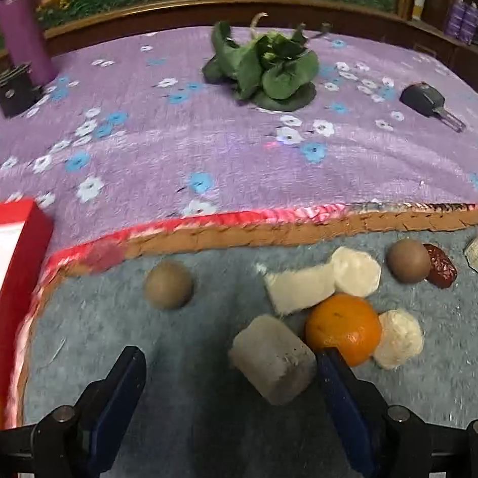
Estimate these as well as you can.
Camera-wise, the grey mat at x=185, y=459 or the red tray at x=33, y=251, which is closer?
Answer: From the camera's viewpoint, the closer of the grey mat at x=185, y=459 and the red tray at x=33, y=251 is the grey mat.
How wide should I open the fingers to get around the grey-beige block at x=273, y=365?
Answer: The physical width of the grey-beige block at x=273, y=365 comes out to 3.6 cm.
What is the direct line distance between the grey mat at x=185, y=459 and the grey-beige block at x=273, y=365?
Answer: Going straight from the grey mat at x=185, y=459 to the grey-beige block at x=273, y=365 covers 5.7 cm.
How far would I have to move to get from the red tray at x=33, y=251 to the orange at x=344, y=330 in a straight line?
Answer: The red tray at x=33, y=251 and the orange at x=344, y=330 are 17.7 cm apart.
